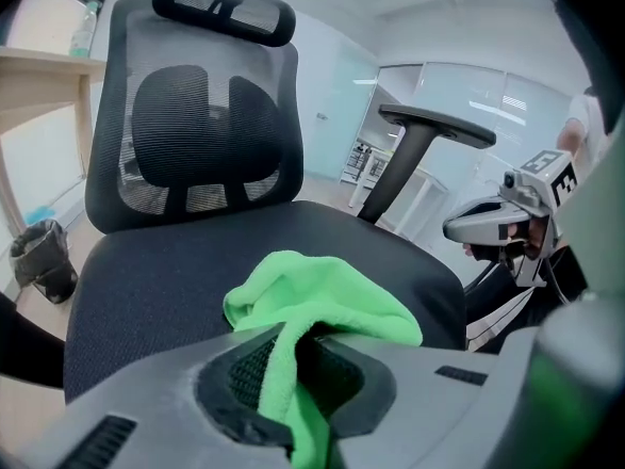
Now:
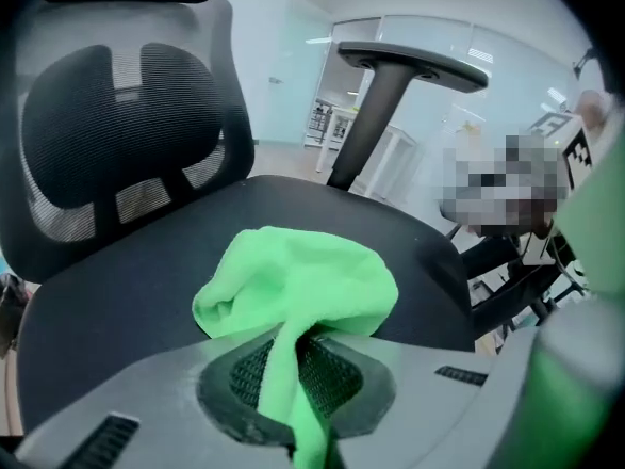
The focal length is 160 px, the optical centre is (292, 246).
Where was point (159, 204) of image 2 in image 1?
[218, 205]
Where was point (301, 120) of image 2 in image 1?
[341, 157]
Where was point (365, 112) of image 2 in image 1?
[395, 162]
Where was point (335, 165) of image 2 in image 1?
[366, 202]
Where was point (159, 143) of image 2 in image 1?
[234, 159]
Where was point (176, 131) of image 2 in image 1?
[248, 153]
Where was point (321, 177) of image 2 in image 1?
[352, 211]
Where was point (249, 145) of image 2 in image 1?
[300, 175]
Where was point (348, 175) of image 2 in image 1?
[375, 212]
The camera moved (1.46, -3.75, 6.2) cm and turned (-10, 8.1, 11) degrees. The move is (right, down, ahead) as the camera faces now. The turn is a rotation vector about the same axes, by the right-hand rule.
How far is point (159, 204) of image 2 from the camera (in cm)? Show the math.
Same point in image 1: (218, 205)
Lens distortion: too large to triangulate
Depth by eye: about 27.8 cm
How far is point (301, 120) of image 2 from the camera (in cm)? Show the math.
Same point in image 1: (341, 157)
Lens distortion: too large to triangulate
Depth by eye: about 234.5 cm
